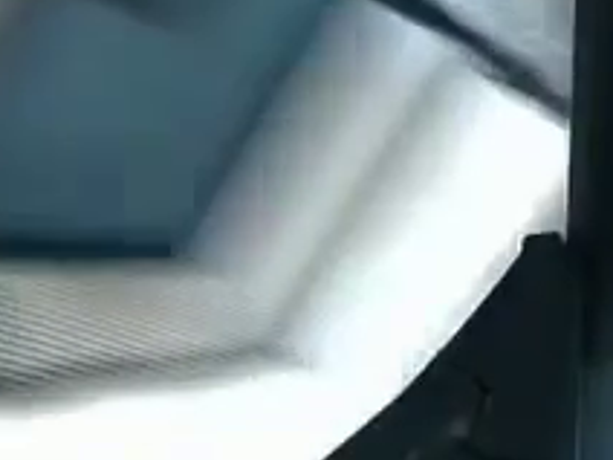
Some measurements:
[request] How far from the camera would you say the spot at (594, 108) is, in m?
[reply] 0.090 m
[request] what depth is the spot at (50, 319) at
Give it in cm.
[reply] 28.3 cm
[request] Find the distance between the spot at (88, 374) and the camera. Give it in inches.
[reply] 12.2 in
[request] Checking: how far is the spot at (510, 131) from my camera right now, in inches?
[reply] 14.8 in
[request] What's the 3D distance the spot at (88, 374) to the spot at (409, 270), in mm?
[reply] 139 mm
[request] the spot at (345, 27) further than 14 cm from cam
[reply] yes
